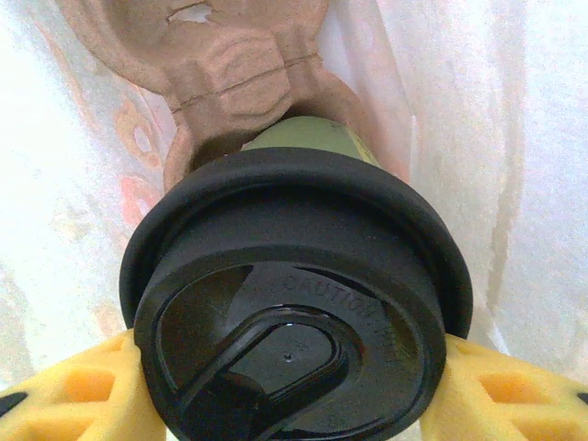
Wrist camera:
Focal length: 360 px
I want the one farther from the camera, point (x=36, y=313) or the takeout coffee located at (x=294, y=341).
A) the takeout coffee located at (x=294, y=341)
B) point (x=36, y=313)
B
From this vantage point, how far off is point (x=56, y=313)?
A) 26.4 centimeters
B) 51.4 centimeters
A
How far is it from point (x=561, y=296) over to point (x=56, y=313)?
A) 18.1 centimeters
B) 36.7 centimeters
B
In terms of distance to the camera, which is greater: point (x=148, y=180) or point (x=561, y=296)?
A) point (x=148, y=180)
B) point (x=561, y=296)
B
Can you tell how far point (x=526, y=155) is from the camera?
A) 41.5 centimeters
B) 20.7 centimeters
B
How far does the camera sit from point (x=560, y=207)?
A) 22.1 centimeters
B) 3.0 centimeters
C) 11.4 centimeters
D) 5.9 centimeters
A
